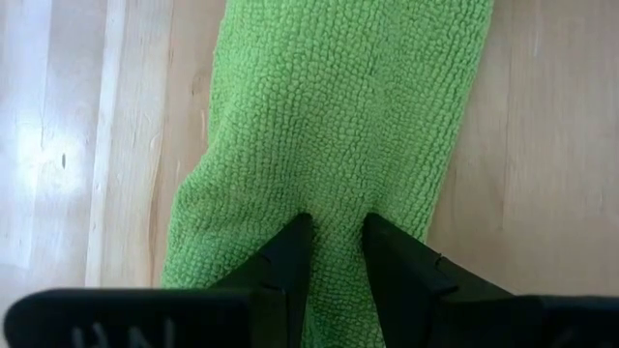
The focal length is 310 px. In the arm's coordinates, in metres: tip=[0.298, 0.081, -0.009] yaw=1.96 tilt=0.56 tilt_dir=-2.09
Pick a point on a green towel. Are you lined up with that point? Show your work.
Green towel: at (337, 209)
Going straight down, the gripper lands at: (341, 231)
Error right in the image ≈ 0.001 m
Error up in the image ≈ 0.008 m
Image right, in the arm's axes = (cos(yaw), sin(yaw)) = (cos(1.96), sin(1.96)) = (-0.379, 0.925)
Image up, in the arm's axes = (-sin(yaw), cos(yaw)) = (-0.925, -0.379)
Move = error right * image right + error up * image up = 0.001 * (-0.379, 0.925) + 0.008 * (-0.925, -0.379) = (-0.008, -0.002) m
Target = tip + move = (0.298, 0.081) + (-0.008, -0.002) = (0.290, 0.079) m
Distance to move = sqrt((-0.008)^2 + (-0.002)^2) = 0.008 m
Lined up (within 0.02 m)? 0.008 < 0.02, so yes
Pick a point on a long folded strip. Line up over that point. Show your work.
Long folded strip: at (338, 97)
Going straight down, the gripper lands at: (341, 231)
Error right in the image ≈ 0.004 m
Error up in the image ≈ 0.043 m
Image right, in the arm's axes = (cos(yaw), sin(yaw)) = (cos(1.96), sin(1.96)) = (-0.379, 0.925)
Image up, in the arm's axes = (-sin(yaw), cos(yaw)) = (-0.925, -0.379)
Move = error right * image right + error up * image up = 0.004 * (-0.379, 0.925) + 0.043 * (-0.925, -0.379) = (-0.041, -0.013) m
Target = tip + move = (0.298, 0.081) + (-0.041, -0.013) = (0.257, 0.068) m
Distance to move = sqrt((-0.041)^2 + (-0.013)^2) = 0.043 m
Already lined up (within 0.02 m)? 0.043 >= 0.02, so no
